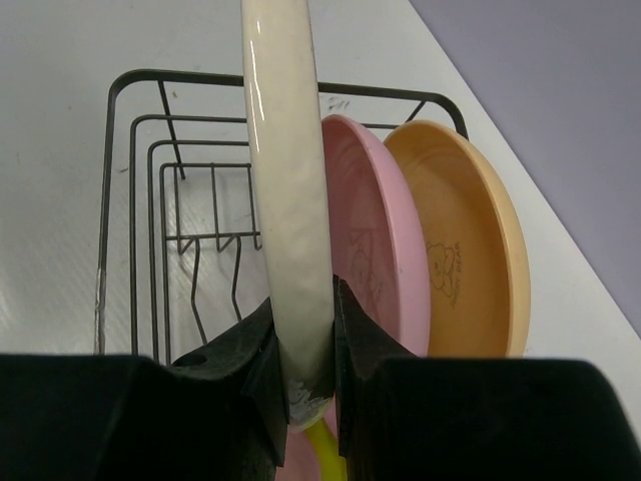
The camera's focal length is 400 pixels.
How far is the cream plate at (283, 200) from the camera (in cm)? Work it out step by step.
Real span ≈ 1.6 cm
Edge pixels: (259, 215), (328, 209)
Apparent span = sqrt((328 - 259)^2 + (215 - 209)^2) = 69 px
Distance = focal length * real span / apparent span = 400 * 1.6 / 69 = 9.3 cm
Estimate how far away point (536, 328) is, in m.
0.420
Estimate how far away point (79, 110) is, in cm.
33.1
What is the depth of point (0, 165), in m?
0.302
